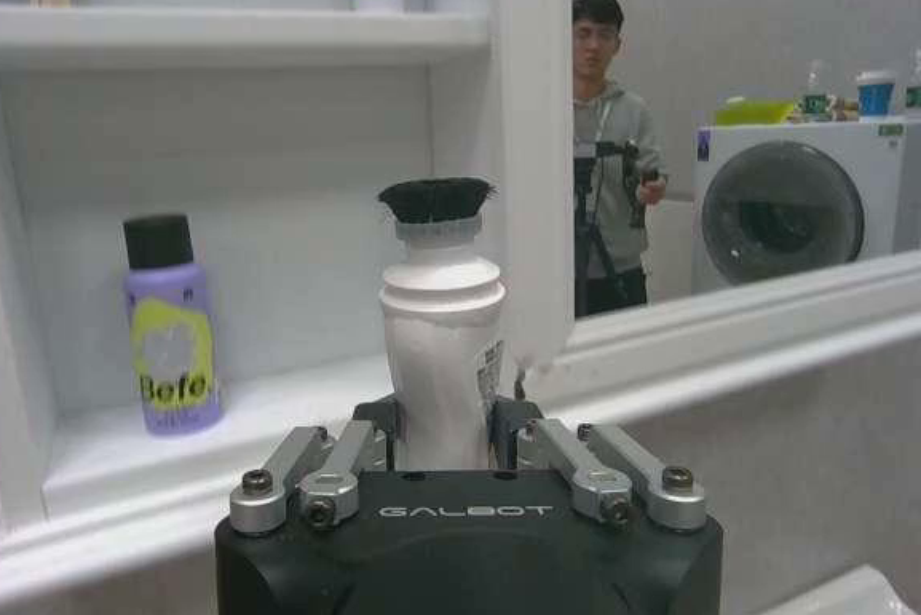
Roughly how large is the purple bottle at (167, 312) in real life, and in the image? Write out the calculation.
Actual span ≈ 11.9 cm
Opposite edges: (156, 217), (182, 432)
Span in pixels = √((182 - 156)² + (432 - 217)²) = 217 px
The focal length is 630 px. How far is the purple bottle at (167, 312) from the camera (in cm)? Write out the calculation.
Distance from the camera = focal length · actual span / span in pixels = 630 · 11.9 / 217 = 34.5 cm
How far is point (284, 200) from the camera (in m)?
0.412
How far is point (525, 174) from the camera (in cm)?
35.6
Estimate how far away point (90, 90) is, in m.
0.351
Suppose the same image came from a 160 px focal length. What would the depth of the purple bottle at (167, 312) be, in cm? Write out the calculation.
Distance from the camera = focal length · actual span / span in pixels = 160 · 11.9 / 217 = 8.8 cm
